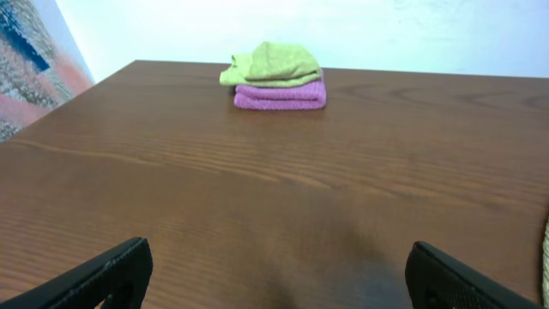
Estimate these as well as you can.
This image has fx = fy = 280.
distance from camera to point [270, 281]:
240 mm
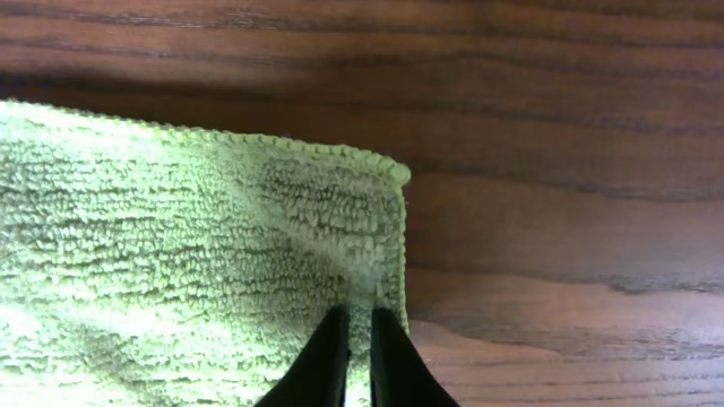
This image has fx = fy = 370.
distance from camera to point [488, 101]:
84 mm
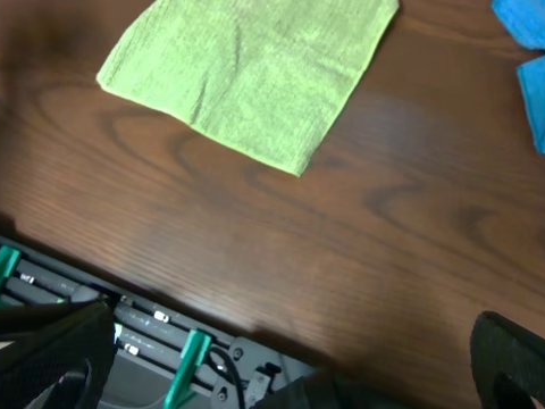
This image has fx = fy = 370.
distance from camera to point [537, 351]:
69 mm
